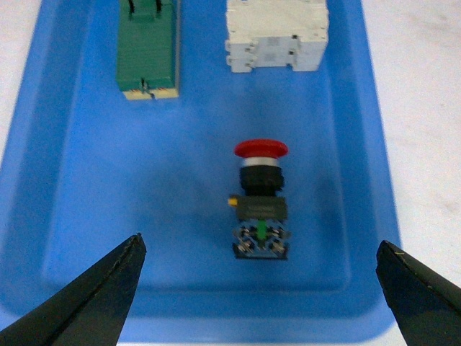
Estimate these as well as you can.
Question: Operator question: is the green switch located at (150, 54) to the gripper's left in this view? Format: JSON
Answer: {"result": true}

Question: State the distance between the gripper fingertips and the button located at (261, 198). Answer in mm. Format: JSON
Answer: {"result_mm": 76}

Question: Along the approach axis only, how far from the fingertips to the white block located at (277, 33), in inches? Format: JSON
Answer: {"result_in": 6.0}

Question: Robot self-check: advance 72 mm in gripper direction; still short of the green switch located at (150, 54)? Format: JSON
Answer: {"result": true}

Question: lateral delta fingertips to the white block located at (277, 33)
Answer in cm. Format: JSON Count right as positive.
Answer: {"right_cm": 2.5}

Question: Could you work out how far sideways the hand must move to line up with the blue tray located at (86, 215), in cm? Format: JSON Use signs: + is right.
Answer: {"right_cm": -11.6}

